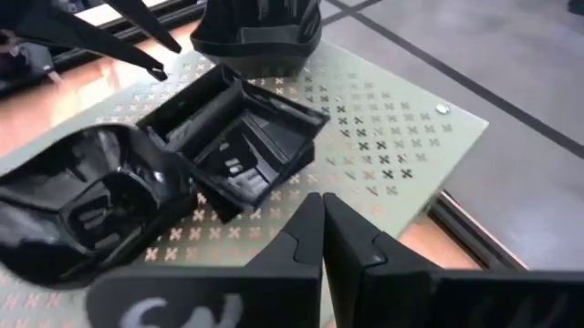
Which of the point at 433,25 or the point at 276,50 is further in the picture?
the point at 433,25

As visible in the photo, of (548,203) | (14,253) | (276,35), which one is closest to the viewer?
(14,253)

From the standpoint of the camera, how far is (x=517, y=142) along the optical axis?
4.640ft

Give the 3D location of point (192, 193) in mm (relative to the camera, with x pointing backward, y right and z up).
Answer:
(-154, -51, -16)

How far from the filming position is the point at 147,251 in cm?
16.4

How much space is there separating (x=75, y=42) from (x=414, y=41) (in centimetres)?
208.6

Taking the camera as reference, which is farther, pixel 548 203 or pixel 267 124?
pixel 548 203

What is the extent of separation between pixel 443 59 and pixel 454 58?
0.224ft

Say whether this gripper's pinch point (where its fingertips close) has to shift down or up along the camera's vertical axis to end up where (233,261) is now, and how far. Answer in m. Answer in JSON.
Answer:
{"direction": "down", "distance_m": 0.033}

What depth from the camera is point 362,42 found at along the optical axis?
1.906 meters

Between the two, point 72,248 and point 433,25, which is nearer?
point 72,248

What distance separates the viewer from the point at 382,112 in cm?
21.0

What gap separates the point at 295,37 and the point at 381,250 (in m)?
0.214

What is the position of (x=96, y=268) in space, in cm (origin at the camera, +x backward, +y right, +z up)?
(-13.7, -9.2, -5.0)

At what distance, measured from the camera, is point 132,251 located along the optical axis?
0.460ft

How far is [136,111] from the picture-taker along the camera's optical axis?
0.739 feet

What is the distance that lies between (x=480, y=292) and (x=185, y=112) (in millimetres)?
166

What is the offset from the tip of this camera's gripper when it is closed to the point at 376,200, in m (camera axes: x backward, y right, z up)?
(-0.063, 0.039, -0.004)

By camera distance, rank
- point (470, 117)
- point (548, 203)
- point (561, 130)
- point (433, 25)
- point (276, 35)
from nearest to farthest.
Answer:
point (470, 117)
point (276, 35)
point (548, 203)
point (561, 130)
point (433, 25)

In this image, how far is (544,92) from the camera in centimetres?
159.3

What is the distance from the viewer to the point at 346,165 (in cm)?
18.7

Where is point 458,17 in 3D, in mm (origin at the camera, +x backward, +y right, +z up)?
(-2010, 1150, 995)

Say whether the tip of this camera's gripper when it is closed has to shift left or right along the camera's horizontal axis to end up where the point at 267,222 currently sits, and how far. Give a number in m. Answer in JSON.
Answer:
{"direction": "left", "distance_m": 0.024}

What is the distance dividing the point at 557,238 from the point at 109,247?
5.028 ft

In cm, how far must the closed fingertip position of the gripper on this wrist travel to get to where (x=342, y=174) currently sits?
7.8

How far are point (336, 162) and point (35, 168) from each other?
0.573ft

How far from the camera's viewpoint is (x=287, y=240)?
0.069m
